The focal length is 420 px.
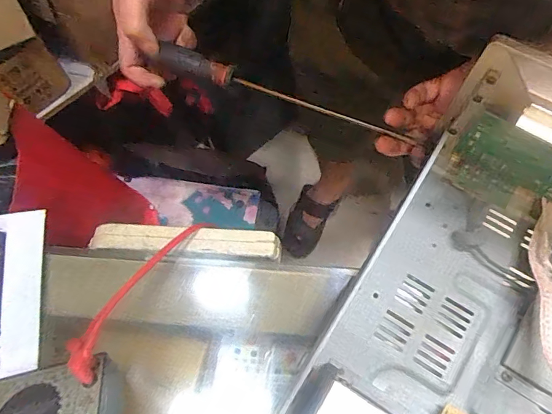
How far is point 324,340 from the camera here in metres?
0.28

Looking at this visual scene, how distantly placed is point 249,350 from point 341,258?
34.68 inches

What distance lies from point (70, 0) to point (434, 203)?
2.083 feet

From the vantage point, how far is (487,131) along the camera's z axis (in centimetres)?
29.7

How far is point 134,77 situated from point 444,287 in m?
0.38

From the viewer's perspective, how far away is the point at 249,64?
3.408 feet

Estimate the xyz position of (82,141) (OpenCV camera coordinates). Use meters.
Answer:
(-0.463, -0.157, 1.002)

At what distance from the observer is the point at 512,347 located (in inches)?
12.91

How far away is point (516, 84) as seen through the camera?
0.866 ft

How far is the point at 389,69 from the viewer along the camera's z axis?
53.7 centimetres

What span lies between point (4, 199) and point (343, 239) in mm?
1006

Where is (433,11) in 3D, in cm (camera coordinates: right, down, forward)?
(12.8, -15.8, 34.0)

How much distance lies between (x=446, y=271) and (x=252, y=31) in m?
0.85

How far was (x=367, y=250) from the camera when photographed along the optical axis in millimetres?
1348

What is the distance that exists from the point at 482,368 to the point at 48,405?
0.33 m

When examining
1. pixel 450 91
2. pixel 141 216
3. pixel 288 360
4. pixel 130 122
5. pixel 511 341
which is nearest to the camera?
pixel 511 341

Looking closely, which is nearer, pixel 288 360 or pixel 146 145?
pixel 288 360

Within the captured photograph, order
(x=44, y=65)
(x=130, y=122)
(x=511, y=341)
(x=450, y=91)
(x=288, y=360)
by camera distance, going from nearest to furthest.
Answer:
(x=511, y=341), (x=450, y=91), (x=288, y=360), (x=44, y=65), (x=130, y=122)

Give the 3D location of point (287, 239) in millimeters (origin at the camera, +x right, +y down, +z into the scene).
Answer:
(38, 103, 1316)

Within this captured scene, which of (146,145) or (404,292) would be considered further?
(146,145)

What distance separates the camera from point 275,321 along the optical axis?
49.4 cm

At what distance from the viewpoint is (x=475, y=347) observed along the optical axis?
13.24 inches
